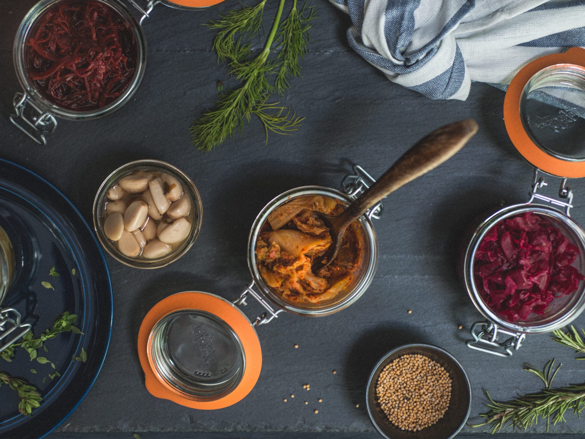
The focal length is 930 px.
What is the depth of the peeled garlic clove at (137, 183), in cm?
67.8
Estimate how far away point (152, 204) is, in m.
0.680
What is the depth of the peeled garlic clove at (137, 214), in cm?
67.3
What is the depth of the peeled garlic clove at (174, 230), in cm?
67.8
